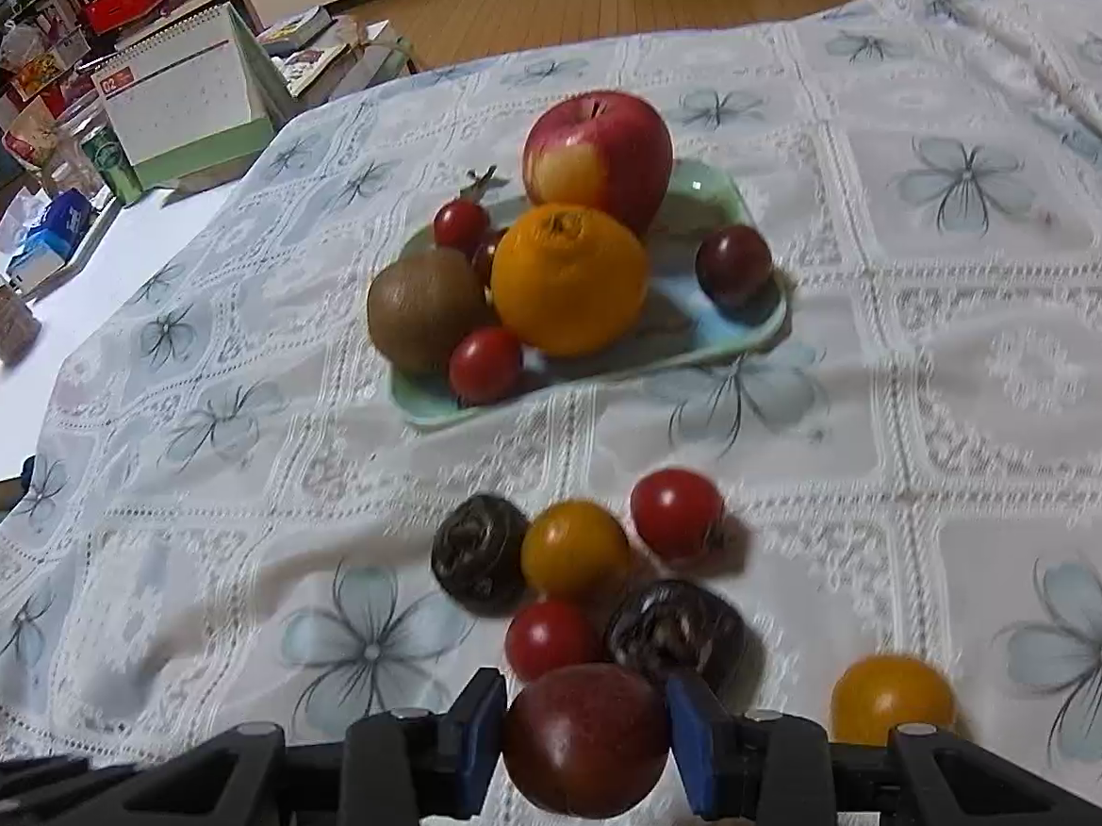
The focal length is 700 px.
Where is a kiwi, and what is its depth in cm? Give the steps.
Location: (426, 310)
Opposite edges: (382, 357), (471, 260)
Size in the image = sqrt((471 - 382)**2 + (357 - 260)**2) = 132 px
True size ~ 6.2 cm
Depth = focal length * true size / size in the image = 700 * 6.2 / 132 = 32.9 cm
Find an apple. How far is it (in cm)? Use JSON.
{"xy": [598, 155], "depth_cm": 29.1}
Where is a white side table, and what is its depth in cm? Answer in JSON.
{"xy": [17, 376], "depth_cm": 68.8}
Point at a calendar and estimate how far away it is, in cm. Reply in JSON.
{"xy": [181, 107], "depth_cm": 67.5}
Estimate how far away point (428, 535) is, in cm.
28.1
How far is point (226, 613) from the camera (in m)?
0.269
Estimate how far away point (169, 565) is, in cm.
29.3
